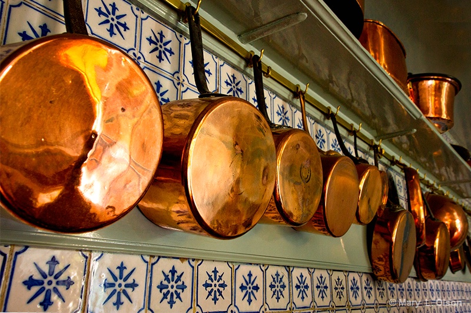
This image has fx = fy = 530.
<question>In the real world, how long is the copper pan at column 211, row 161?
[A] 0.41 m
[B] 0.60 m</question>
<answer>[A] 0.41 m</answer>
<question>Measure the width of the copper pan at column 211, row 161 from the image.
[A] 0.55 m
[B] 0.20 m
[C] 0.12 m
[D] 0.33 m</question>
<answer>[B] 0.20 m</answer>
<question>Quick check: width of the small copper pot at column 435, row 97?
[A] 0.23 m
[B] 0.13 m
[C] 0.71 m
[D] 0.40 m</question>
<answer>[A] 0.23 m</answer>
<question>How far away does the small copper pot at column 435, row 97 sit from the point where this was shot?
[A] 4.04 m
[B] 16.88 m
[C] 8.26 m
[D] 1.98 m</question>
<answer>[D] 1.98 m</answer>
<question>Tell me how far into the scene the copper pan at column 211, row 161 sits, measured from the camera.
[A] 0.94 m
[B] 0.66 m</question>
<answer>[A] 0.94 m</answer>
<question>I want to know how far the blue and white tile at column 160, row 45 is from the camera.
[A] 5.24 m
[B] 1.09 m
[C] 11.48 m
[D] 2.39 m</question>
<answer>[B] 1.09 m</answer>
